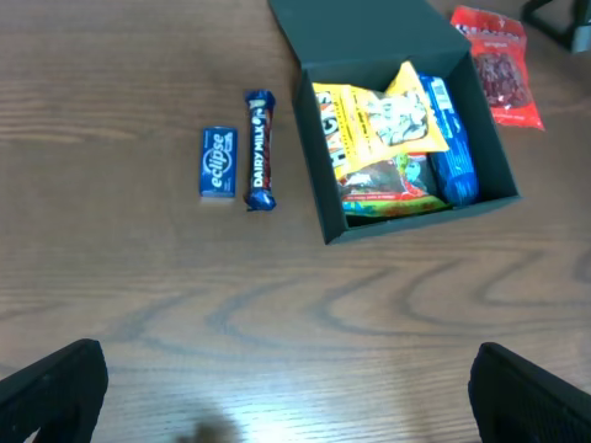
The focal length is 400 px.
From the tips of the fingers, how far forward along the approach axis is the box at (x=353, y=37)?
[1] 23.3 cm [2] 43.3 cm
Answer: 2
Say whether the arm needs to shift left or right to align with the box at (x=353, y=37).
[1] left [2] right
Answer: 2
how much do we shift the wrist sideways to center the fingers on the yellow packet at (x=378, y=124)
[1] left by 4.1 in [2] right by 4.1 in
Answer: 2
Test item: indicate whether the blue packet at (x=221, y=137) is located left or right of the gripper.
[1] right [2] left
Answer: 2
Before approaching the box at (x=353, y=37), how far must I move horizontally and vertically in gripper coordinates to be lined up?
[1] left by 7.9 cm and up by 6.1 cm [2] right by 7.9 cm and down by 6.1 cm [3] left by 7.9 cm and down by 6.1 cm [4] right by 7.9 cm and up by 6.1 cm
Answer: 4
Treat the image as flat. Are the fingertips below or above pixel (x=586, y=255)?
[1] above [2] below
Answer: 2
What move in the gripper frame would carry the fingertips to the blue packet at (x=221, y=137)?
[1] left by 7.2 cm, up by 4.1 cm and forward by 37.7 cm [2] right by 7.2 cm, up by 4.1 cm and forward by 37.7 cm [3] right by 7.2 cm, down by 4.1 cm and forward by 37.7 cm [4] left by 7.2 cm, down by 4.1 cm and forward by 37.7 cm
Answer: 4
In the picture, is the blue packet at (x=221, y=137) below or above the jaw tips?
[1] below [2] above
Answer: 2
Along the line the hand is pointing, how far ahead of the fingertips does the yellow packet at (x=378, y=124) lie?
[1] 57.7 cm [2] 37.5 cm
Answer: 2
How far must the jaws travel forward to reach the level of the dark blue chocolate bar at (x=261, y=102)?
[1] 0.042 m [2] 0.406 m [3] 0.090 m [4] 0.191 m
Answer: 2
